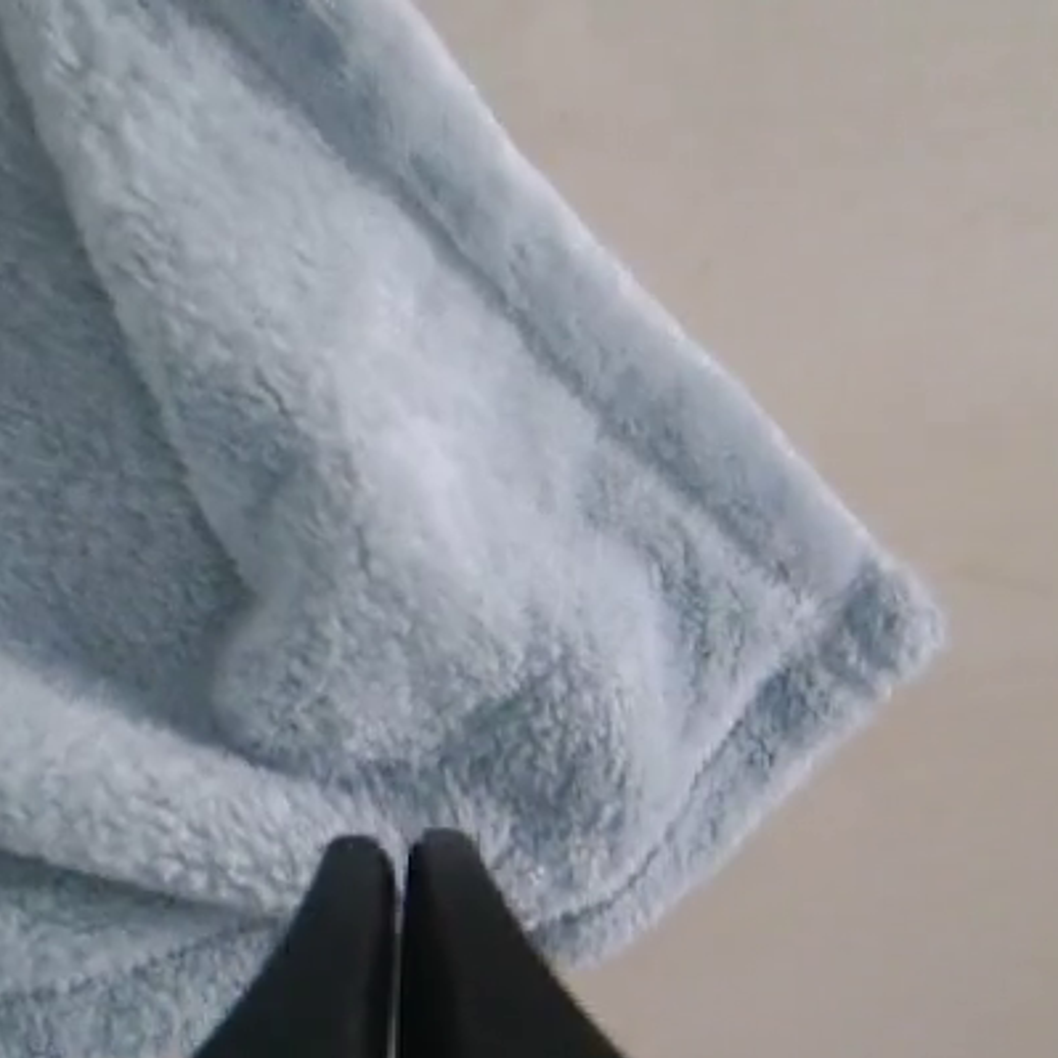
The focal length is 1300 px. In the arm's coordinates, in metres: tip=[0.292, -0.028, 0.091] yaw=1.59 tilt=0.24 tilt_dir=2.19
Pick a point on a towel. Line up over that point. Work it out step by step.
Towel: pixel (136, 465)
Spot straight below the gripper: (281, 638)
Offset right in the picture ~ -0.022 m
Offset up in the picture ~ 0.028 m
Picture right, in the arm's axes = (cos(yaw), sin(yaw)) = (cos(1.59), sin(1.59)) = (-0.019, 1.000)
Picture up, in the arm's axes = (-sin(yaw), cos(yaw)) = (-1.000, -0.019)
Move = offset right * picture right + offset up * picture up = -0.022 * (-0.019, 1.000) + 0.028 * (-1.000, -0.019) = (-0.028, -0.023) m
Target = tip + move = (0.292, -0.028) + (-0.028, -0.023) = (0.264, -0.051) m
Distance to move = sqrt((-0.028)**2 + (-0.023)**2) = 0.036 m
Lined up to begin with (within 0.02 m)? 0.036 >= 0.02, so no
